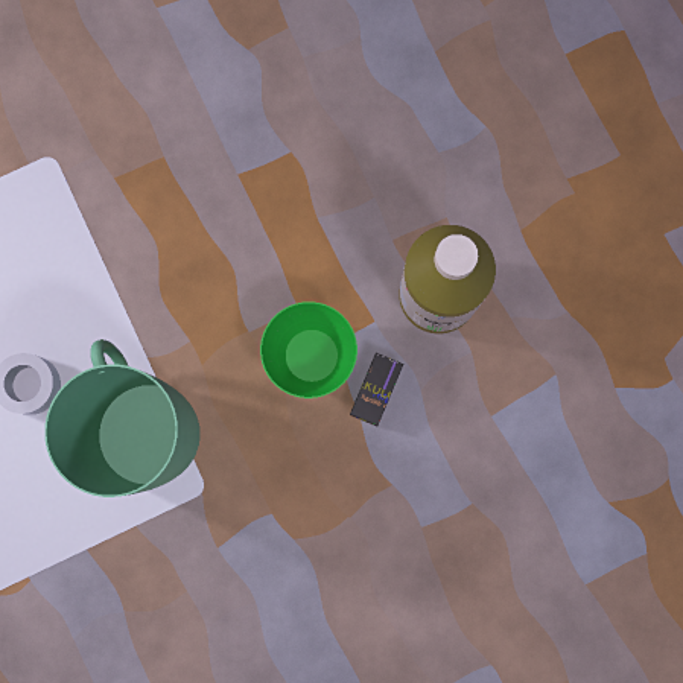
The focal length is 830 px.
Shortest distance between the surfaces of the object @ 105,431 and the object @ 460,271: 7.8 in
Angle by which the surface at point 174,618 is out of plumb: 90 degrees
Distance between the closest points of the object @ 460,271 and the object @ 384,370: 1.4 in
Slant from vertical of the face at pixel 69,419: 1 degree
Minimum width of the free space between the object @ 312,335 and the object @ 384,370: 0.7 in
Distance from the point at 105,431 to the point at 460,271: 13.5 in
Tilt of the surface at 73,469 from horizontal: 89 degrees
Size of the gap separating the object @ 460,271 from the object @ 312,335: 1.9 in
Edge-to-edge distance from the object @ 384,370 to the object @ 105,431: 5.1 in
